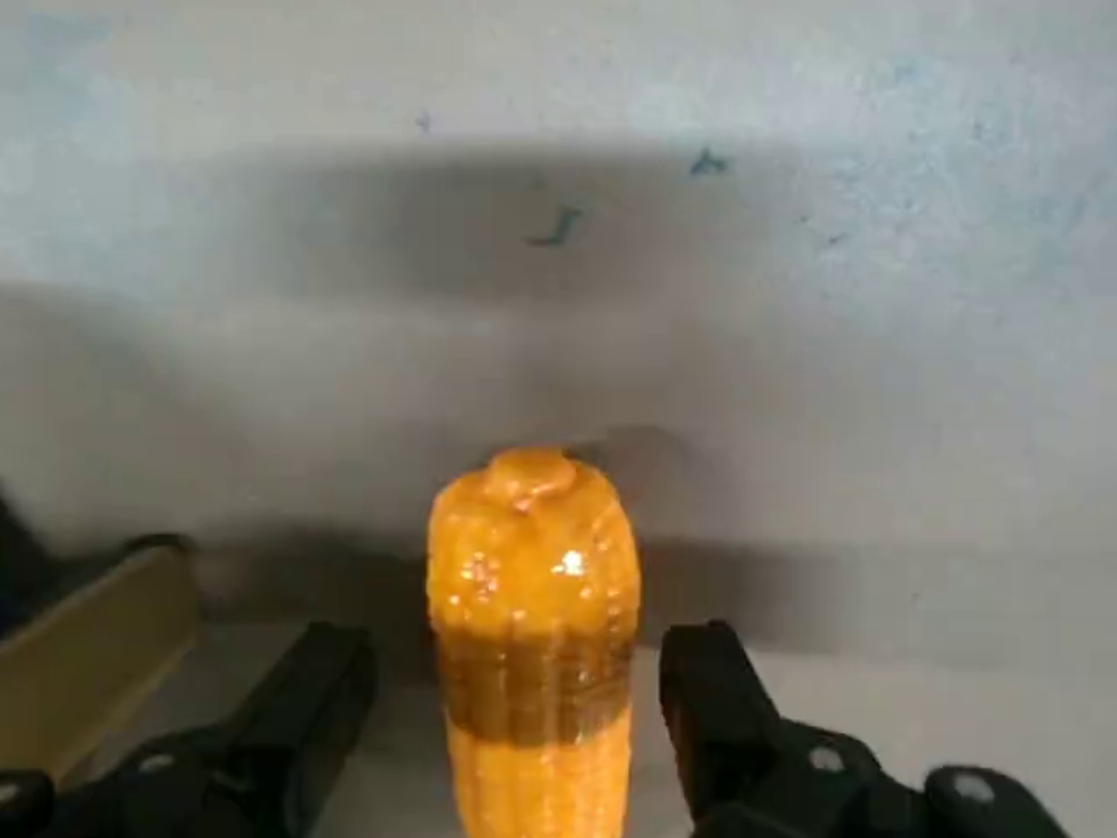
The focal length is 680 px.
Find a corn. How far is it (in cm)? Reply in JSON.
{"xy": [533, 629], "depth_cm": 12.9}
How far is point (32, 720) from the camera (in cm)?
13.7
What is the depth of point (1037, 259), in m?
0.138
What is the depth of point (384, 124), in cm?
14.7
